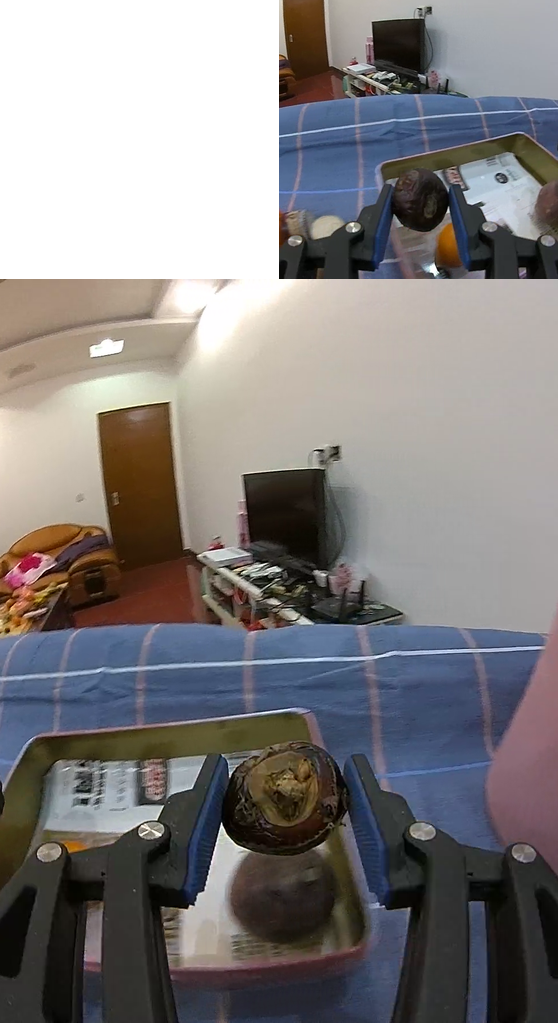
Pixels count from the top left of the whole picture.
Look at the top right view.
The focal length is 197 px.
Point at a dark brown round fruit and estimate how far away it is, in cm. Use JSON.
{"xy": [420, 200], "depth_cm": 10.2}
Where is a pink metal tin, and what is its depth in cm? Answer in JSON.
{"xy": [549, 157], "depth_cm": 20.6}
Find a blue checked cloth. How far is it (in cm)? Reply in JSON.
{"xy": [330, 152], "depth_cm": 24.5}
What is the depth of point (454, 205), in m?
0.098
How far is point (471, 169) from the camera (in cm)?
24.4
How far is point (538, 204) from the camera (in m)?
0.171
